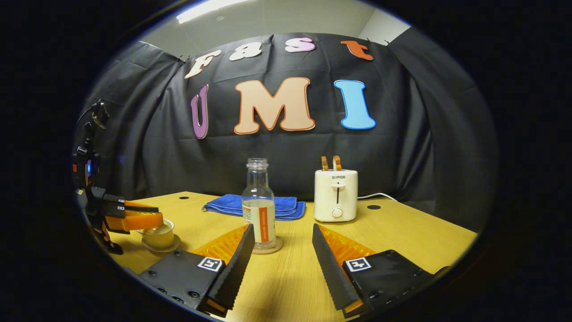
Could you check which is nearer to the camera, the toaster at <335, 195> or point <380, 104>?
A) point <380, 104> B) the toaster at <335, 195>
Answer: B)
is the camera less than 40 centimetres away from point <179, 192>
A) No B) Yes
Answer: A)
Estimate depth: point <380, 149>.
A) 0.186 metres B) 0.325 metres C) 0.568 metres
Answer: C)
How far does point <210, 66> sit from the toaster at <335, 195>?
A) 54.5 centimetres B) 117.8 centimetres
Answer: B)
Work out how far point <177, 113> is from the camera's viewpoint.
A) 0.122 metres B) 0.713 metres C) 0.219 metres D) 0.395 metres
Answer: B)
